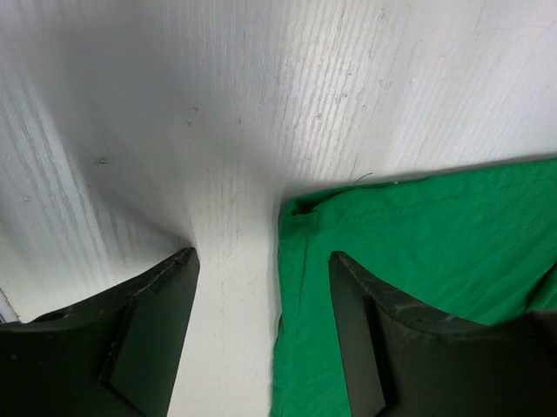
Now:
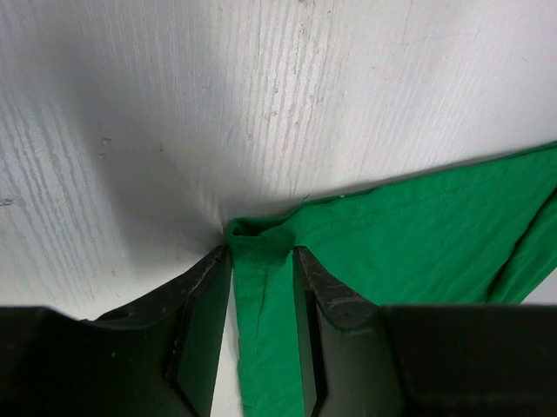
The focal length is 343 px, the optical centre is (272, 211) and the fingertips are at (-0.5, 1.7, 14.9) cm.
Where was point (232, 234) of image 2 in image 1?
[290, 213]
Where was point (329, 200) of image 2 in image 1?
[383, 185]
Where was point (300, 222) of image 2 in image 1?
[351, 203]
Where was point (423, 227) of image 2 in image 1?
[470, 222]
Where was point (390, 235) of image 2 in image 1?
[437, 227]
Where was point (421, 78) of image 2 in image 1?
[488, 69]
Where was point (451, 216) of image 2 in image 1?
[499, 214]
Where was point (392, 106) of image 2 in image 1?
[456, 96]
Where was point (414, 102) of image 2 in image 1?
[478, 93]
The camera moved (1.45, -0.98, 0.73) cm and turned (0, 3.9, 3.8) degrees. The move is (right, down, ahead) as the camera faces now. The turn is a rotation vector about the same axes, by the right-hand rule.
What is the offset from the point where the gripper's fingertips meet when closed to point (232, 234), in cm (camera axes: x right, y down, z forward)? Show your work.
Same point in image 1: (290, 213)
Lens distortion: small
With the camera's turn undone = (290, 213) rotated by (0, -3.9, -3.8) degrees = (267, 213)
Shift in x = 267 − 232 = 35 px
Pixels from centre = 267 − 272 = -5 px
Depth = (focal length × move right − pixels from centre × move ahead) / shift = (343 × 1.45 − (-5) × 0.73) / 35 = (497.35 − (-3.65)) / 35 = 501 / 35 = 14.3 cm
Right of the camera = (x − centre x) × depth / focal length = (232 − 272) × 14.3 / 343 = -1.7 cm
Down from the camera = (y − centre y) × depth / focal length = (234 − 211) × 14.3 / 343 = 1.0 cm
Offset = (right, down, depth) − fingertips = (-1.7, 1.0, 14.3) − (-0.5, 1.7, 14.9) = (-1.2, -0.7, -0.6) cm
If I closed now, would that point be between the fingertips? yes
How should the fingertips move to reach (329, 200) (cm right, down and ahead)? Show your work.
Same point in image 1: (383, 185)
Lens distortion: small
With the camera's turn undone = (383, 185) rotated by (0, -3.9, -3.8) degrees = (356, 179)
Shift in x = 356 − 329 = 27 px
Pixels from centre = 356 − 272 = 84 px
Depth = (focal length × move right − pixels from centre × move ahead) / shift = (343 × 1.45 − 84 × 0.73) / 27 = (497.35 − 61.32) / 27 = 436.03 / 27 = 16.1 cm
Right of the camera = (x − centre x) × depth / focal length = (329 − 272) × 16.1 / 343 = 2.7 cm
Down from the camera = (y − centre y) × depth / focal length = (200 − 211) × 16.1 / 343 = -0.5 cm
Offset = (right, down, depth) − fingertips = (2.7, -0.5, 16.1) − (-0.5, 1.7, 14.9) = (3.2, -2.2, 1.2) cm
If I closed now, would that point be between the fingertips? no
